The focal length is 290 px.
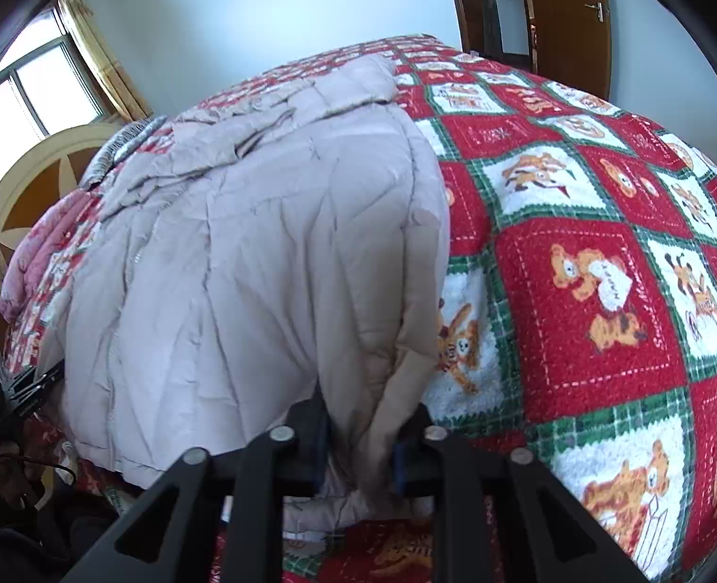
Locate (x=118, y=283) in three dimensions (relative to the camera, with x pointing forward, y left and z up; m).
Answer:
(0.183, 0.204, 0.010)

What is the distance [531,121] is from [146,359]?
36.7 cm

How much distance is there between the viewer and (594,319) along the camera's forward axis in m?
0.085

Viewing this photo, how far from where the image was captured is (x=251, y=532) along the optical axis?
38 millimetres

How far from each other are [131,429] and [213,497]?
12.4 centimetres

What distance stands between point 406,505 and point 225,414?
85 millimetres

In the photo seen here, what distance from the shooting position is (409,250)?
114 millimetres

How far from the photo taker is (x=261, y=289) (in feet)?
0.442

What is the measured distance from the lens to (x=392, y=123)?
20.3 cm

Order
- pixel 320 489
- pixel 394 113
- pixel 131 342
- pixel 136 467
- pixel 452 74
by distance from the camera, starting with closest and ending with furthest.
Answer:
pixel 320 489 → pixel 136 467 → pixel 131 342 → pixel 394 113 → pixel 452 74

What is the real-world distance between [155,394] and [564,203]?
248 mm

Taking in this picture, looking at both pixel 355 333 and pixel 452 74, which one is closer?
pixel 355 333

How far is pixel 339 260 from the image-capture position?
0.117m

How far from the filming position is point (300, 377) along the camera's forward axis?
0.114m

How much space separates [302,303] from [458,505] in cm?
10.0

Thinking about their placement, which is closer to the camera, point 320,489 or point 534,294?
point 320,489

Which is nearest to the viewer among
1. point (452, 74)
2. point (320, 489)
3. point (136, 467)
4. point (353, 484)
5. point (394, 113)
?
point (320, 489)

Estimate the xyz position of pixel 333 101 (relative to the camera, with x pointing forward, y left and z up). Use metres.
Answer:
(0.253, 0.025, 0.198)

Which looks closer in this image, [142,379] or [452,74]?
[142,379]

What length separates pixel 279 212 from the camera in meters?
0.163

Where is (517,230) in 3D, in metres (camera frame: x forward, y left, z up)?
(0.125, -0.078, 0.031)

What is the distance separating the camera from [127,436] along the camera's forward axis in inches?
4.62

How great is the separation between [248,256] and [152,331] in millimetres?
80
